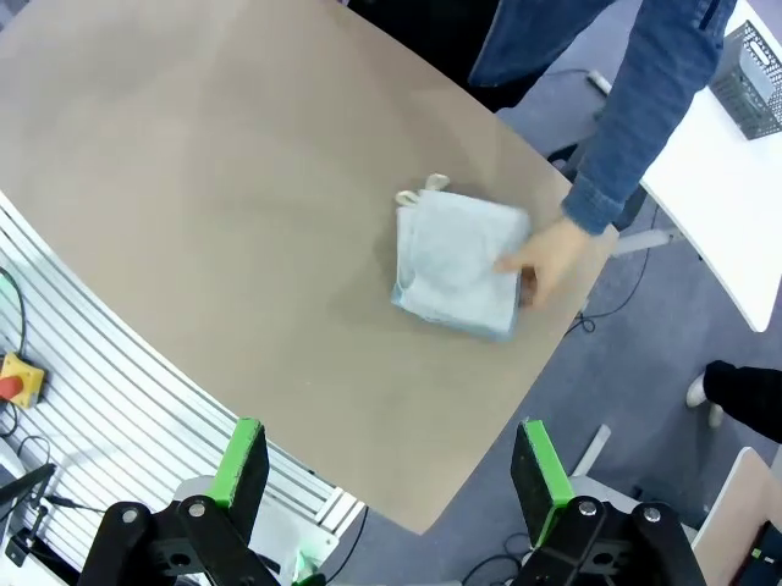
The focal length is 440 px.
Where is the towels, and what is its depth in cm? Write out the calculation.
Location: (457, 261)
Edge pixels: (443, 324), (472, 198)
Span in the image = √((472 - 443)² + (324 - 198)²) = 129 px
Physical span ≈ 17.8 cm
Depth = focal length · physical span / span in the image = 440 · 17.8 / 129 = 60.7 cm
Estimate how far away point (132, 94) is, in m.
0.55
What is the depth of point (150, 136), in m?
0.55
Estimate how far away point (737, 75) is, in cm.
71.8
